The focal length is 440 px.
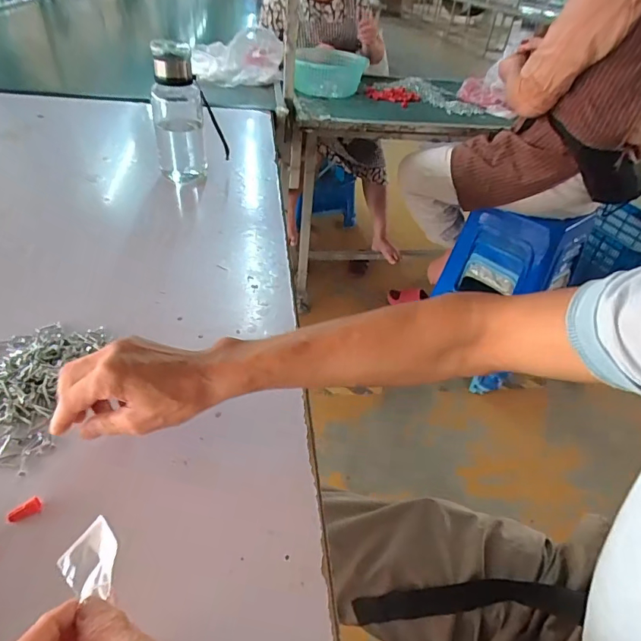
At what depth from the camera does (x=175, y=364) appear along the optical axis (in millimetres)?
362

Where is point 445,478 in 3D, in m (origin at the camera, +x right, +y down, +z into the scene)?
(0.358, 0.453, 1.254)

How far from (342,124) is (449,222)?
1.582 feet

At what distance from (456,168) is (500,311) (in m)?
1.066

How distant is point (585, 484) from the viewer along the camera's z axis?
4.011 feet

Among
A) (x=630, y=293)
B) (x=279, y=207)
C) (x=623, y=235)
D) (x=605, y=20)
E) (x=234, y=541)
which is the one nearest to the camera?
(x=630, y=293)

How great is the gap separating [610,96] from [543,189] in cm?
24.7

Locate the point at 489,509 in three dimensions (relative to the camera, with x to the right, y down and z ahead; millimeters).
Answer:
(472, 528, 1224)

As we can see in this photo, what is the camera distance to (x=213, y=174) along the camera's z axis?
87.4cm

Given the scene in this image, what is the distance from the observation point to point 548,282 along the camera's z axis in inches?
54.71

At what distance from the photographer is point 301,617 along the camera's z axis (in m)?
0.311

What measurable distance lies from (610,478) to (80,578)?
136.0 centimetres

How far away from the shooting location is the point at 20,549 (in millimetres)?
328

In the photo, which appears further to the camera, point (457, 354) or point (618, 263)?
point (618, 263)

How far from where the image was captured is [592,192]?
119.3 cm

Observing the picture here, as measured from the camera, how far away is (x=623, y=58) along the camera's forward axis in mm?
1023

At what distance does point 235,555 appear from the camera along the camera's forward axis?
33.8cm

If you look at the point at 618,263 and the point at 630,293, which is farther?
the point at 618,263

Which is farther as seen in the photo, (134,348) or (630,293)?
(134,348)

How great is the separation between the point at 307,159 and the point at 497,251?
659 millimetres

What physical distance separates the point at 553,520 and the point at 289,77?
151.7cm

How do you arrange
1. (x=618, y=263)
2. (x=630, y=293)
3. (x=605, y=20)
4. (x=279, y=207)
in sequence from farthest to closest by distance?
1. (x=618, y=263)
2. (x=605, y=20)
3. (x=279, y=207)
4. (x=630, y=293)

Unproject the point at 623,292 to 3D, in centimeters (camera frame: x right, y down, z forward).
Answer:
(19.2, -1.8, 27.8)
